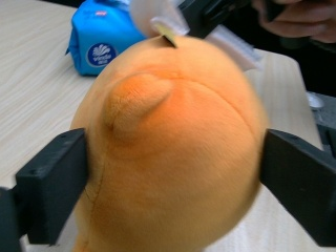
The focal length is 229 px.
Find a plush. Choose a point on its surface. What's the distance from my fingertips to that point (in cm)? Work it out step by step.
Where the fingertips would meet: at (173, 141), depth ≈ 11.4 cm
Plush: at (168, 146), depth ≈ 7.8 cm
Ahead = object depth - fingertip depth = 7.8 - 11.4 = -3.6 cm
Right of the fingertips ≈ -0.5 cm
Down from the fingertips ≈ -0.1 cm
Distance = sqrt(ahead^2 + right^2 + down^2) = sqrt((-3.6)^2 + (-0.5)^2 + (-0.1)^2) = 3.6 cm
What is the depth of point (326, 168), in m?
0.065
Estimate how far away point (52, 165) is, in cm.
6.5
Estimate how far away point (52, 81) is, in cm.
27.6
